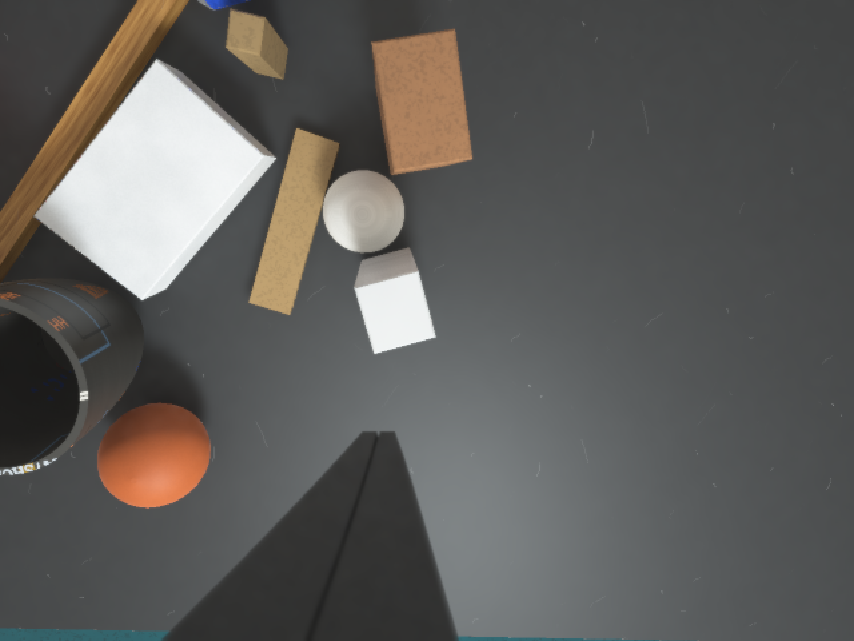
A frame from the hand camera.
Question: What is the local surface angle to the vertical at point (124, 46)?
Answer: 90°

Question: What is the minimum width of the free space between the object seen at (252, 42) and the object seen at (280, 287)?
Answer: 1.0 inches

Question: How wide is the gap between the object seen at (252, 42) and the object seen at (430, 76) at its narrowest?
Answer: 1.9 inches

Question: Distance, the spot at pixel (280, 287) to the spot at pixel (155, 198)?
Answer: 3.1 inches

